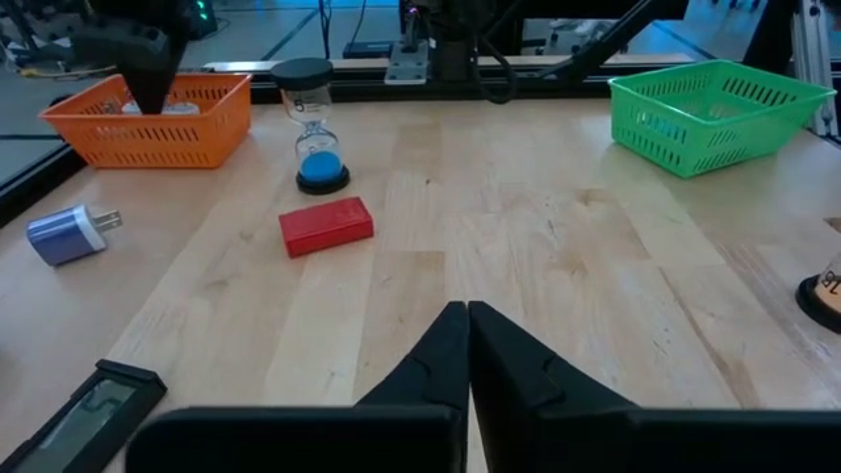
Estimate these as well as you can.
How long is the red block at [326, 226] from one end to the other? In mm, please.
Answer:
62 mm, roughly.
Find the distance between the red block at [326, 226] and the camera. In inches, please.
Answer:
Depth: 11.6 in.
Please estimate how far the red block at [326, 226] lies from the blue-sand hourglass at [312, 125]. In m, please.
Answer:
That's roughly 0.091 m.
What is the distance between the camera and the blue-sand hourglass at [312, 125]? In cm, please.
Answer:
Its depth is about 33.3 cm.
